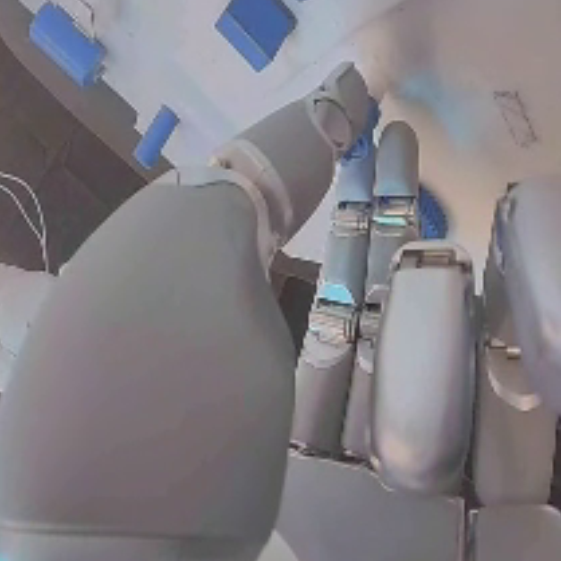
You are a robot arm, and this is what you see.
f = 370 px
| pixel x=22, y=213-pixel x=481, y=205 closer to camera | pixel x=481, y=205 |
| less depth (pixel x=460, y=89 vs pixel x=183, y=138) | pixel x=460, y=89 |
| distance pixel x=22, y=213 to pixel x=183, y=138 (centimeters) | 110.2 |
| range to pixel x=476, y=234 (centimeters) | 16.0 |
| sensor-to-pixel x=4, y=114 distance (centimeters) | 98.1 |
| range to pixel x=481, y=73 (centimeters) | 9.6 |
